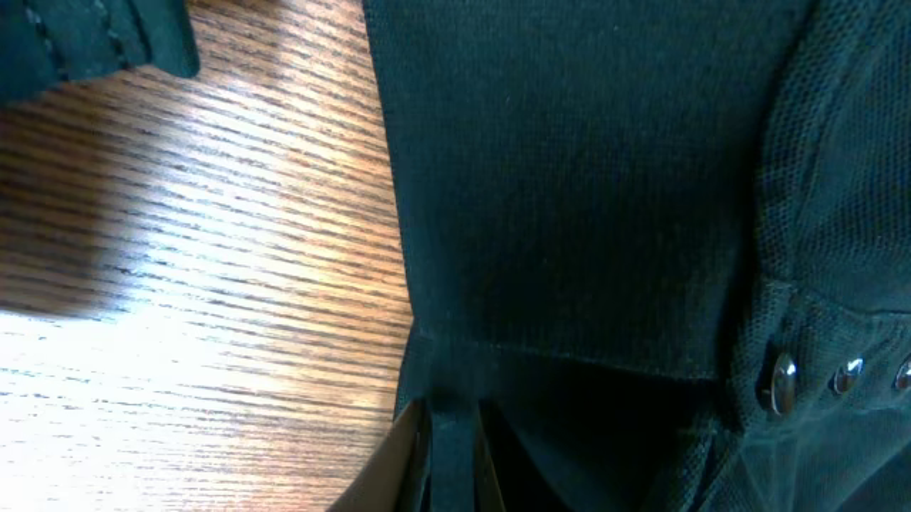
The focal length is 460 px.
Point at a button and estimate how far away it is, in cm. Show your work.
Location: (783, 390)
Opposite edges: (780, 414), (786, 353)
Size in the image = √((786 - 780)² + (414 - 353)²) = 61 px
Real size ≈ 1.0 cm
Depth = focal length · real size / size in the image = 460 · 1.0 / 61 = 7.5 cm
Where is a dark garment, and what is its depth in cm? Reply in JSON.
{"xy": [71, 40], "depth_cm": 5.0}
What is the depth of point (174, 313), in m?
0.090
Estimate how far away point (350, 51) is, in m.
0.079
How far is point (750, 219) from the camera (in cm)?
7.0
